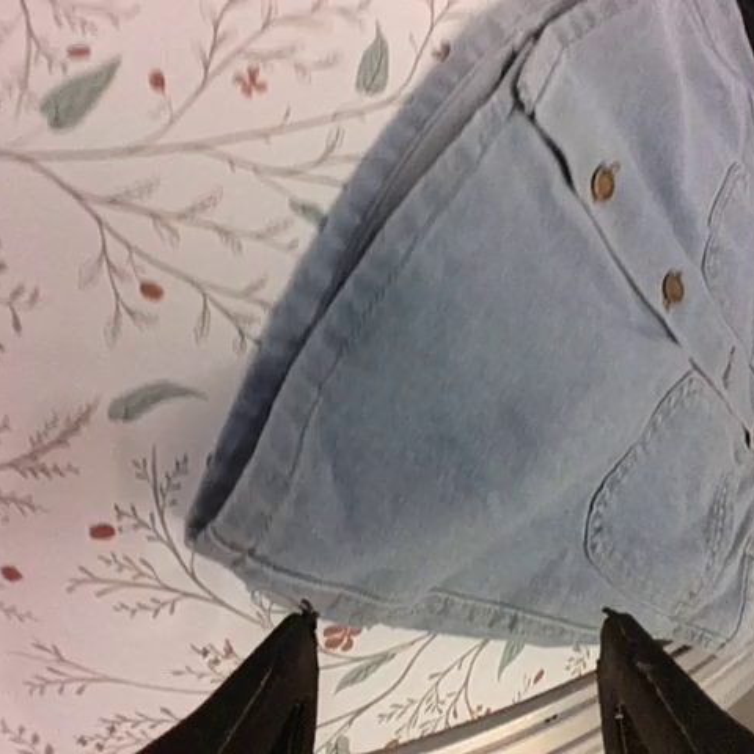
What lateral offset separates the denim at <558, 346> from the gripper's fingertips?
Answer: Estimate: 4.3cm to the right.
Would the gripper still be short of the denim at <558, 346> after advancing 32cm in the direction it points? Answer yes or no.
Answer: no
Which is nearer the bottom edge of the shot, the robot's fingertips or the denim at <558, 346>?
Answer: The robot's fingertips are nearer the bottom of the shot than the denim at <558, 346>.
